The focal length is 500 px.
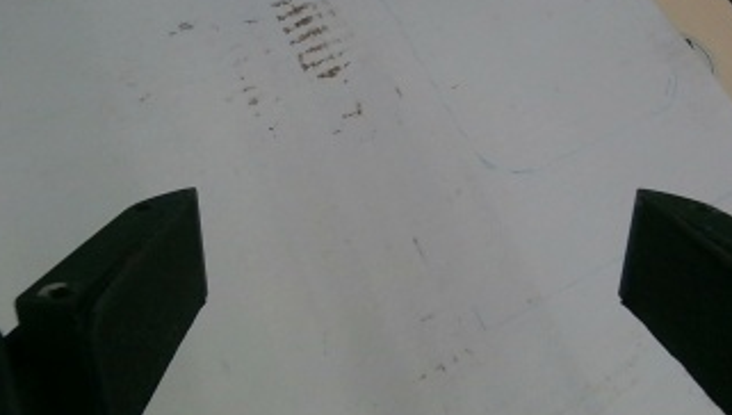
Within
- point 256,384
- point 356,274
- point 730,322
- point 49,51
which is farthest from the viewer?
point 49,51

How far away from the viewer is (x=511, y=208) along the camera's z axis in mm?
311

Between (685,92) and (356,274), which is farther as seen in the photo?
(685,92)

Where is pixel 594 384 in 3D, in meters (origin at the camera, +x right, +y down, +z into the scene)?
(0.128, 0.099, 0.282)

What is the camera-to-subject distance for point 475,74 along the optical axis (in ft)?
1.11

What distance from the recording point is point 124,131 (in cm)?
30.1

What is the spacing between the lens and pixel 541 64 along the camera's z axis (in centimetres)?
34.8

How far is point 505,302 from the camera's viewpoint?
29.2cm

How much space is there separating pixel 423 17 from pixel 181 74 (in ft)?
0.56

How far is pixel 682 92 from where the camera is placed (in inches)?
13.90

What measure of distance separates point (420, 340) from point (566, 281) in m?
0.10

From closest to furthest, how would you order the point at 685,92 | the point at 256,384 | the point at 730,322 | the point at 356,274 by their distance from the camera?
the point at 730,322 < the point at 256,384 < the point at 356,274 < the point at 685,92

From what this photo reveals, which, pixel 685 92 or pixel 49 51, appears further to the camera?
pixel 685 92

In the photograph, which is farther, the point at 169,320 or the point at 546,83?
the point at 546,83

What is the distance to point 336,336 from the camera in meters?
0.28

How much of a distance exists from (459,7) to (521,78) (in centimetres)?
7.0

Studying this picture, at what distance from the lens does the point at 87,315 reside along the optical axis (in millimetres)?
63

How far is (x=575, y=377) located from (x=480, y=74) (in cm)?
20.1

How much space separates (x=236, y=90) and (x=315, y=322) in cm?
15.6

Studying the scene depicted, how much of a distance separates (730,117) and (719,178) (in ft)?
0.17

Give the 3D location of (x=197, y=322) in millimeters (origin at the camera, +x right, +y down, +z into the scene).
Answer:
(-91, 62, 271)

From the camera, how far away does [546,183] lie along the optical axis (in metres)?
0.32

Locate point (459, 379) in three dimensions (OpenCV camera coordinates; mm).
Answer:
(51, 94, 275)
